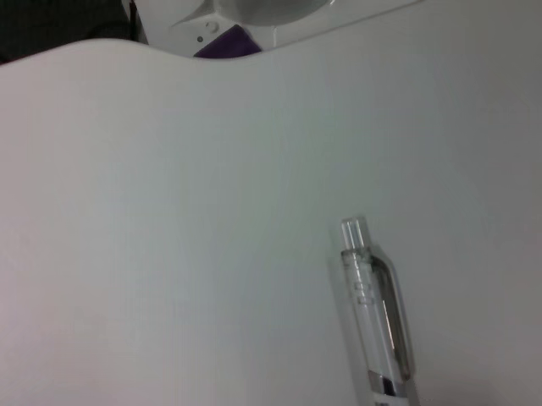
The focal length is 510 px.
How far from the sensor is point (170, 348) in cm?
18.6

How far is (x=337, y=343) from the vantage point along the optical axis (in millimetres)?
187

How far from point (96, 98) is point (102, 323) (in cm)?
8.3

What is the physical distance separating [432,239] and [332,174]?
0.044 meters

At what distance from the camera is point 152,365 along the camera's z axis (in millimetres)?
186

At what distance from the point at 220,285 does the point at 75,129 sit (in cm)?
7.9

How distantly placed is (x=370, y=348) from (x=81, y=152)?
12.7 cm

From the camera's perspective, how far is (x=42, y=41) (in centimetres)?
97.1

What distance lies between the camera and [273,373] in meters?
0.186

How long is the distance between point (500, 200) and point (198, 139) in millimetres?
115

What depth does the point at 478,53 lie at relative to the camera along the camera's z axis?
0.197m

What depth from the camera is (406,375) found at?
0.596ft

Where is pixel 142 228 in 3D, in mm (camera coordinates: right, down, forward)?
(-50, 9, 190)

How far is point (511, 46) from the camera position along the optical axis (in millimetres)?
198

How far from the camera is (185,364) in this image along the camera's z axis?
0.186 m

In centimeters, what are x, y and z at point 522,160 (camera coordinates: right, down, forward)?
(9.2, -1.7, 19.4)

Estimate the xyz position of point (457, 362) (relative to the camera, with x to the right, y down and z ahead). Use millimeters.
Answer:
(66, 57, 187)

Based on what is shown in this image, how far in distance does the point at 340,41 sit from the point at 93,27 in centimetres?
90.1
